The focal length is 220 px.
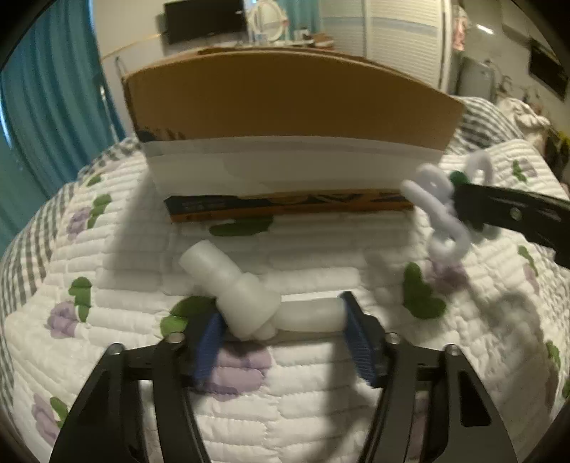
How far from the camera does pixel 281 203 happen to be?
0.15m

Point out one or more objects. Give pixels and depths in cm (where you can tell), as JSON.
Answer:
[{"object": "wire", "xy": [442, 214]}, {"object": "knotted white foam tube", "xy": [246, 296], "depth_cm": 9.6}]

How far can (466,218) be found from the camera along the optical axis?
82 mm

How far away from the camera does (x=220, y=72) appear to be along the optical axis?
2.93 inches

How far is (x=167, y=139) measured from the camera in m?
0.10

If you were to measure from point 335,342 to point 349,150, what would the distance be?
109 mm

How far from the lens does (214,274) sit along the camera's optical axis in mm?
99

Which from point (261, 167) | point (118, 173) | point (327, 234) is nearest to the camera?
point (261, 167)

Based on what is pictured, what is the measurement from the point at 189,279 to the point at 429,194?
0.15 metres

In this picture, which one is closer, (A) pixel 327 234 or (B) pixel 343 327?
(B) pixel 343 327

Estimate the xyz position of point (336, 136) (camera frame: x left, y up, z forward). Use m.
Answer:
(-0.030, 0.057, 0.110)

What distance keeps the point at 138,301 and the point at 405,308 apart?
6.69 inches

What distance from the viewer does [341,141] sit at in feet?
0.37

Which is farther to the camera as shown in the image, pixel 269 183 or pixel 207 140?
pixel 269 183

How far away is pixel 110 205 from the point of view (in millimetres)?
162

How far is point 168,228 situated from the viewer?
14.8 centimetres

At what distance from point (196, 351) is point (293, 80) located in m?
0.12

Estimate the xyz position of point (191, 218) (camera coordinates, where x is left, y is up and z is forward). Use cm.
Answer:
(6.6, 1.5, 15.0)
